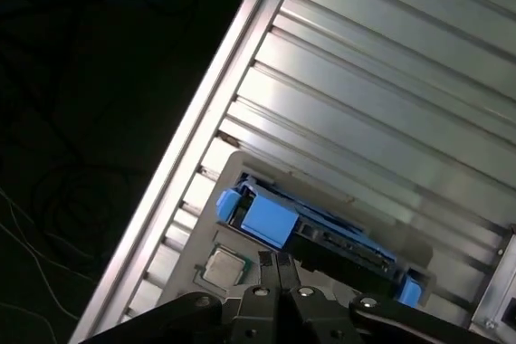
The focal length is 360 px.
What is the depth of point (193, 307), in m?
0.101
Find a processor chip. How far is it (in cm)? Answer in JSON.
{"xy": [224, 267], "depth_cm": 33.3}
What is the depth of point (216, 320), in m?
0.104
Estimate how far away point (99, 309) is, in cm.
35.3
